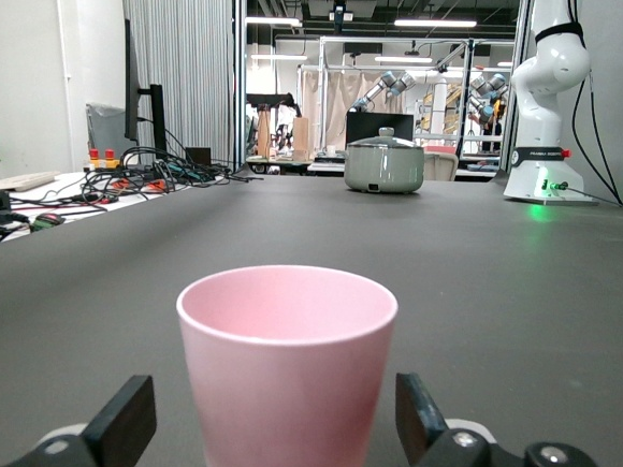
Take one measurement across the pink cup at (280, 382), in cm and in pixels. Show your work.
Real span ≈ 6.2 cm
Edge pixels: (190, 382), (380, 382)
Apparent span = 380 − 190 = 190 px
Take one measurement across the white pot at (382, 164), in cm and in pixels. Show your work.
Real span ≈ 22.8 cm
Edge pixels: (347, 158), (424, 161)
Apparent span = √((424 − 347)² + (161 − 158)²) = 77 px
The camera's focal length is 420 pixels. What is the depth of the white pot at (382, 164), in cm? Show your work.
Depth = focal length × real span / apparent span = 420 × 22.8 / 77 = 124.4 cm
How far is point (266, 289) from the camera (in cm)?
17.7
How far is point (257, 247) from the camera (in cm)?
54.7
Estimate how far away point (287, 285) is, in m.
0.179
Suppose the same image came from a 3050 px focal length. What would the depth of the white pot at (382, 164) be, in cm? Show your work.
Depth = focal length × real span / apparent span = 3050 × 22.8 / 77 = 903.1 cm
